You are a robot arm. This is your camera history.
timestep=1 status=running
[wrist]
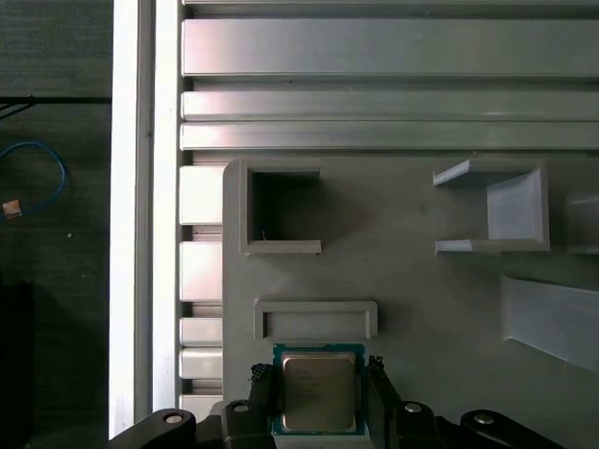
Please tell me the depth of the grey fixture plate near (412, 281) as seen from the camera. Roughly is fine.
19 centimeters.
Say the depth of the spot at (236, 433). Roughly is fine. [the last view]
9 centimeters.
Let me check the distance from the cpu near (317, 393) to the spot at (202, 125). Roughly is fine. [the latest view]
14 centimeters.
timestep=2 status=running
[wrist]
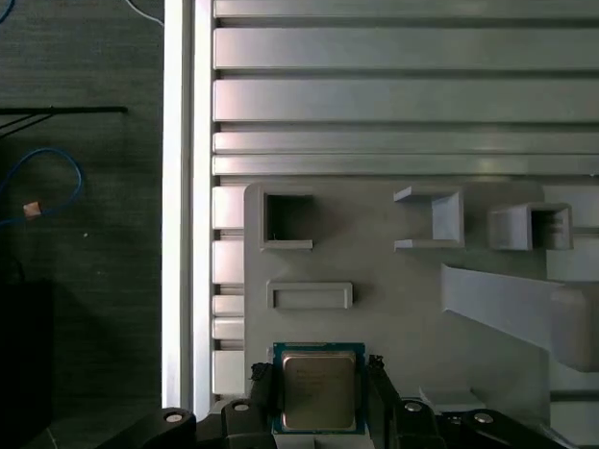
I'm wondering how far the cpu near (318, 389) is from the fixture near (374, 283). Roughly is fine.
13 centimeters.
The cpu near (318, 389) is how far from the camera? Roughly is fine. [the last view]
15 centimeters.
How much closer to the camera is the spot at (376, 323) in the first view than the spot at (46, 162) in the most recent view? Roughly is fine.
96 centimeters.
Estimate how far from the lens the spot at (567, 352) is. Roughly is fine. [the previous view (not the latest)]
15 centimeters.
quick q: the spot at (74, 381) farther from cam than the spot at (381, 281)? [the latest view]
Yes.
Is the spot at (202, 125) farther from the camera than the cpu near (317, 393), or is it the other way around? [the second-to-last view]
The spot at (202, 125).
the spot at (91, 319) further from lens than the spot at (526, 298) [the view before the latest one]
Yes.
